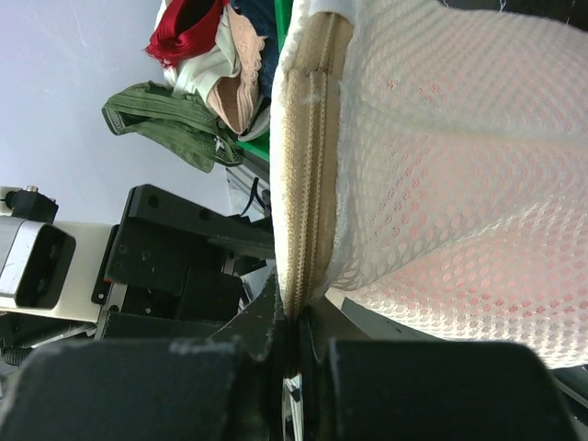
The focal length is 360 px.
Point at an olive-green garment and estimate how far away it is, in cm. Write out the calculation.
Location: (175, 119)
Opposite edges: (111, 96), (242, 150)
Size in pixels = sqrt((242 - 111)^2 + (150 - 96)^2) = 142 px
Actual size: about 20.6 cm
Distance = focal length * actual size / size in pixels = 360 * 20.6 / 142 = 52.2 cm
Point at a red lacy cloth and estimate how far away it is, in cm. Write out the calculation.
Location: (185, 34)
Opposite edges: (163, 16), (214, 43)
Size in pixels = sqrt((214 - 163)^2 + (43 - 16)^2) = 58 px
Actual size: about 6.4 cm
Distance = focal length * actual size / size in pixels = 360 * 6.4 / 58 = 39.7 cm
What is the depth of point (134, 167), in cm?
71.4
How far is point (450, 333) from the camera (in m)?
0.140
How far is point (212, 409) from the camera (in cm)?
3.0
